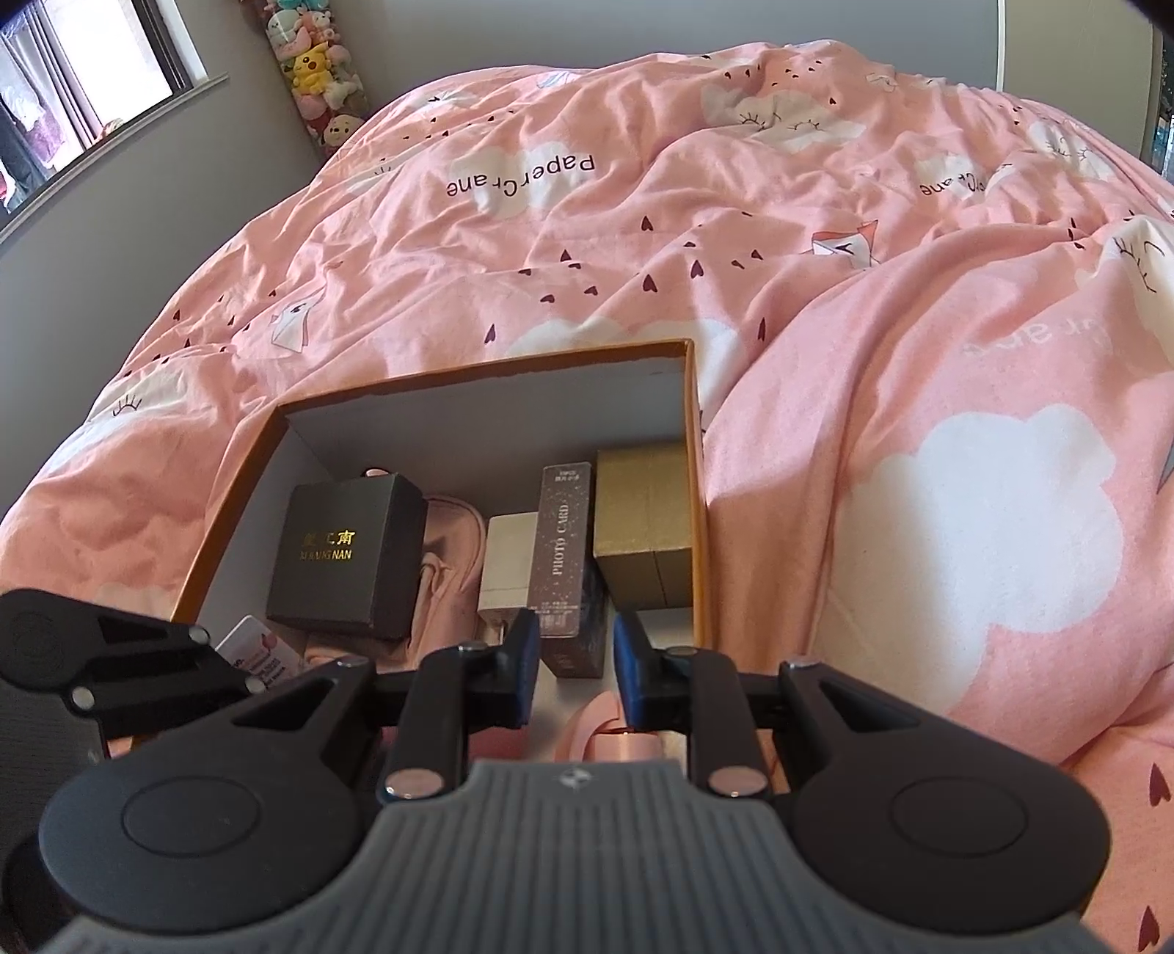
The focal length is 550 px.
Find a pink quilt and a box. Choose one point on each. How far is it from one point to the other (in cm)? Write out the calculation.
Pink quilt: pixel (919, 282), depth ≈ 25.4 cm
Box: pixel (642, 485), depth ≈ 24.4 cm
Difference in the image plane ≈ 20.3 cm
Depth difference = 25.4 - 24.4 = 1.0 cm
Total distance = √(difference in the image plane² + depth difference²) = √(20.3² + 1.0²) = 20.3 cm
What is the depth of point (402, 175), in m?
0.566
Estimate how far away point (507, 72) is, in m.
0.946
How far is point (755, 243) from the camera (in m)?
0.397
